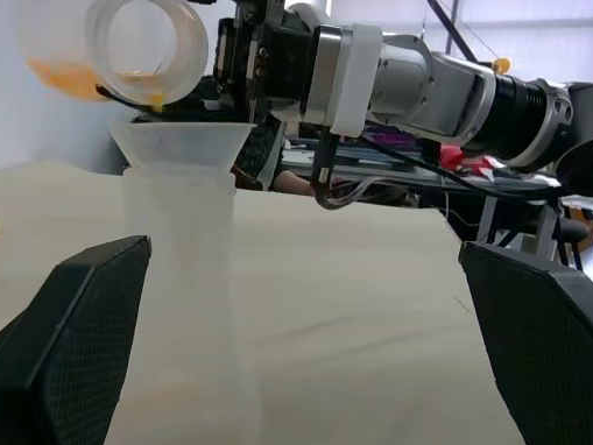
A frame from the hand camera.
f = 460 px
The range from the camera to the surface at (463, 63) is 28.8 cm.
For the surface at (105, 388) versus the surface at (397, 100), the deeper object is the surface at (397, 100).
The distance from the camera to the surface at (530, 94) comes out to 30.2 cm.
A string stretched from the surface at (463, 63) to the surface at (227, 58) would measure 14.9 cm.
In terms of distance to the camera, between the surface at (227, 58) and the surface at (106, 352) the larger belongs to the surface at (227, 58).
The distance between the lens and the surface at (337, 78) is 24.1 cm.
